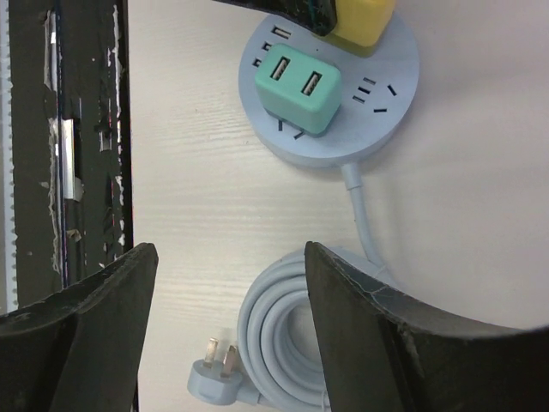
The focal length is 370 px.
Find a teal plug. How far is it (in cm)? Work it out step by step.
Position in the image: (298, 81)
Opposite edges: (257, 68), (338, 107)
Apparent span = √((338 - 257)² + (107 - 68)²) = 90 px
True span ≈ 4.7 cm
Depth = focal length · true span / apparent span = 370 · 4.7 / 90 = 19.3 cm
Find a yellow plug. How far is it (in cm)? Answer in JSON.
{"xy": [358, 33], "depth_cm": 19.7}
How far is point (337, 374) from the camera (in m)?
0.103
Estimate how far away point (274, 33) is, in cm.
24.0
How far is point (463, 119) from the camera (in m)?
0.231
